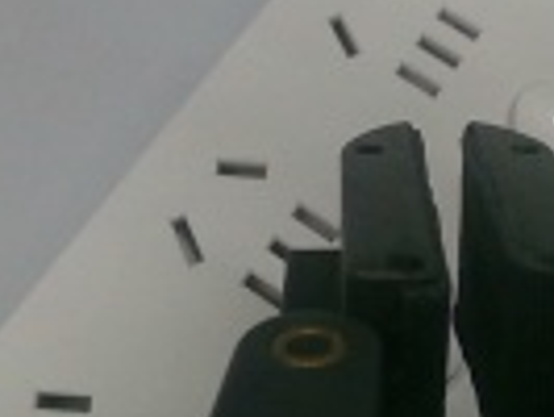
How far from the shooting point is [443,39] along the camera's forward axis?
0.146 metres

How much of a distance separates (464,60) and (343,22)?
0.068 feet

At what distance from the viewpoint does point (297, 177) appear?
0.139m

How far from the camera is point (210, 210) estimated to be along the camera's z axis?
137 mm

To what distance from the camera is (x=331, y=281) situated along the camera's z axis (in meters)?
0.087

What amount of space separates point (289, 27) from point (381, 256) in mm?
77

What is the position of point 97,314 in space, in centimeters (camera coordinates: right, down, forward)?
(-2.5, 1.5, 13.3)

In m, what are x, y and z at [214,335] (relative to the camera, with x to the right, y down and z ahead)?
(-0.009, 0.018, 0.133)

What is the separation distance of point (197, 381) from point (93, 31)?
8.0cm

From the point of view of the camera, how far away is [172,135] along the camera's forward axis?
0.140 m

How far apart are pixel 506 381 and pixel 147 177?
0.250ft

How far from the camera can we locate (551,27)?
148mm

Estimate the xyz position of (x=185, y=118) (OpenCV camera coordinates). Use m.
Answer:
(-0.014, -0.014, 0.141)

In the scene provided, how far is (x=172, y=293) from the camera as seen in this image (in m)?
0.134

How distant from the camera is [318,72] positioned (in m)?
0.144

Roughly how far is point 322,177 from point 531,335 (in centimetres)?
6.9

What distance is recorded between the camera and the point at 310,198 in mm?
138
